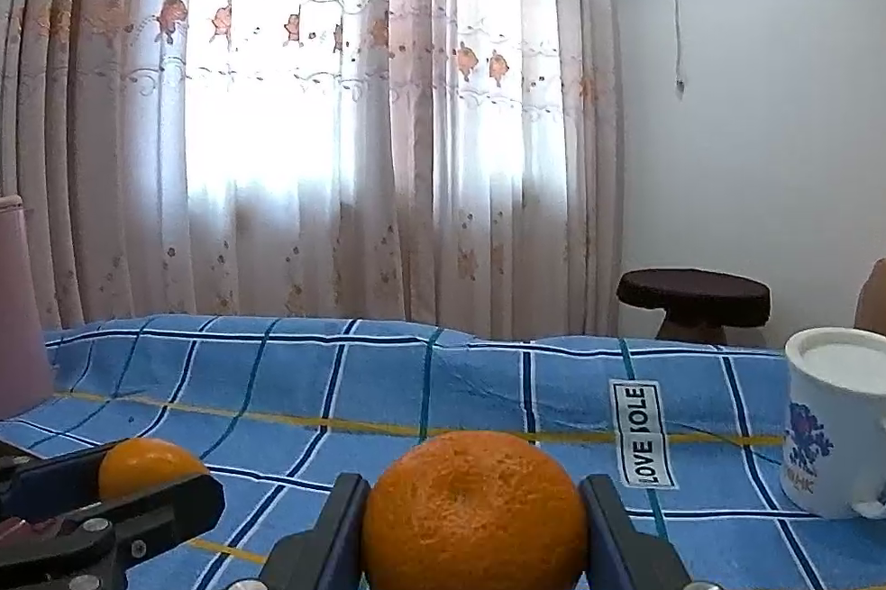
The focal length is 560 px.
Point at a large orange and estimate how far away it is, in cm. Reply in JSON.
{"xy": [475, 527], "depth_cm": 9.2}
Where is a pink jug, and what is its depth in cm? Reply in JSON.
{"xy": [0, 372], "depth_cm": 39.2}
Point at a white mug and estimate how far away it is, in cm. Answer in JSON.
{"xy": [856, 385], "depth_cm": 24.7}
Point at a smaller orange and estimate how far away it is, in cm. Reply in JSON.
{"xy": [145, 462], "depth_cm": 14.5}
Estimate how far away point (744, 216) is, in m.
2.136
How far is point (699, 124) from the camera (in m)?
2.166
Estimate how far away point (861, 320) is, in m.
1.427
